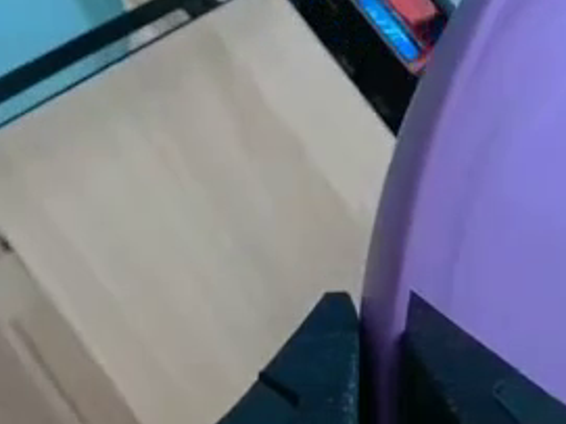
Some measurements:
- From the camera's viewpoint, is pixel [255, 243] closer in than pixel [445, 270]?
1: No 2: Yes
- 1
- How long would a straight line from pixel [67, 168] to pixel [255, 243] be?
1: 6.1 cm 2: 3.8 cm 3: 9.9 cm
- 3
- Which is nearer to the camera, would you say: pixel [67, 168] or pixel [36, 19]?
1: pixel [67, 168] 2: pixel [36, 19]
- 1
